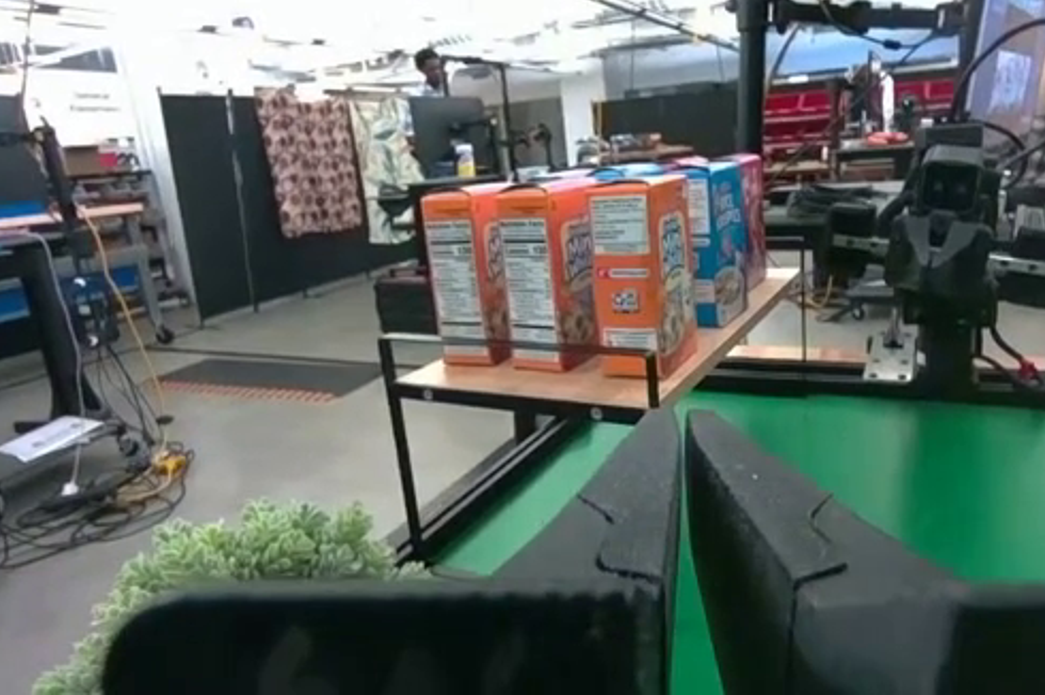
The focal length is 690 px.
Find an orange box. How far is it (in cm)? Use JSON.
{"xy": [638, 207], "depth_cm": 40.6}
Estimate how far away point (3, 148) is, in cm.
254.0
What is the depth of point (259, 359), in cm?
407.7
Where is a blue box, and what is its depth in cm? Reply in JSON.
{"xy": [719, 233], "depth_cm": 52.9}
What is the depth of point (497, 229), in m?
0.457
